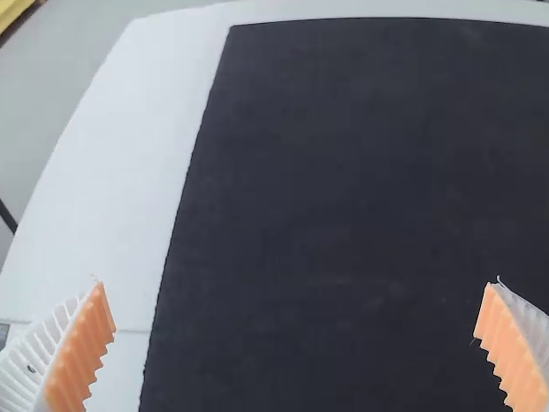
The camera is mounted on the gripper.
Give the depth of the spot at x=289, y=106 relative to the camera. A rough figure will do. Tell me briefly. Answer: Approximately 68 cm.
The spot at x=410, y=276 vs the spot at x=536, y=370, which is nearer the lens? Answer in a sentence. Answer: Pretty sure it's the spot at x=536, y=370.
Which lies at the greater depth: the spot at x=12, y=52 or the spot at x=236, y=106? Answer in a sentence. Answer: The spot at x=12, y=52 is more distant.
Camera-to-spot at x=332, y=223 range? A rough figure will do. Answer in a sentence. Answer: I'd say 52 cm.
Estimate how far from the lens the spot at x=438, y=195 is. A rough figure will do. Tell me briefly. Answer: Roughly 53 cm.
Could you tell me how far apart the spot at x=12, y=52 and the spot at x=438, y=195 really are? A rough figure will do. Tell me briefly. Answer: Best guess: 326 cm.
